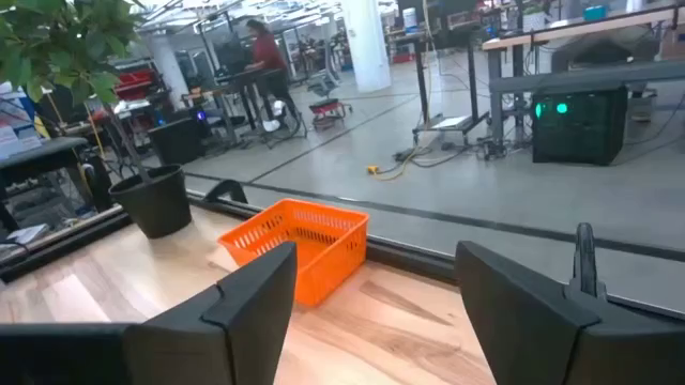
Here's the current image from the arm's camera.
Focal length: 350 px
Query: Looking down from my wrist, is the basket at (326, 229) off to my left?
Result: yes
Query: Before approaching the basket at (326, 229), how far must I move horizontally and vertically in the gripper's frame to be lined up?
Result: 3.1 centimetres left, 13.4 centimetres down
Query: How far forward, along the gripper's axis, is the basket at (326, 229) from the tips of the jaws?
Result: 28.8 centimetres
